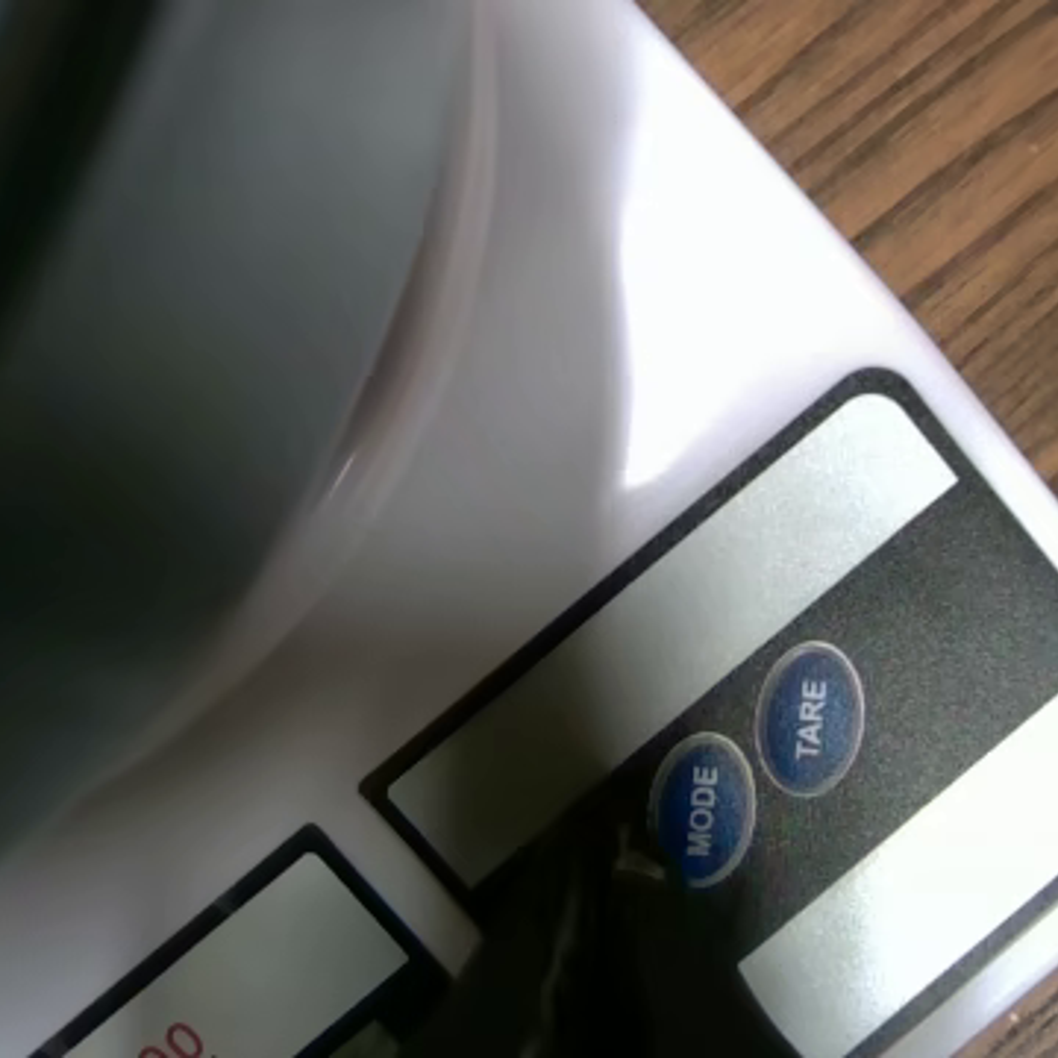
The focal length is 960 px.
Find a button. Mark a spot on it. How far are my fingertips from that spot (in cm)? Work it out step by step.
Where the fingertips would meet: at (604, 870), depth ≈ 9.5 cm
Button: at (809, 709), depth ≈ 9.6 cm
Forward = object depth - fingertip depth = 9.6 - 9.5 = 0.1 cm
Right of the fingertips ≈ 2.1 cm
Down from the fingertips ≈ -1.6 cm
Distance = √(forward² + right² + down²) = √(0.1² + 2.1² + (-1.6)²) = 2.6 cm
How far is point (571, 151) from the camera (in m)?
0.097
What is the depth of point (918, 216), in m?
0.118
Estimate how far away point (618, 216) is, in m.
0.097
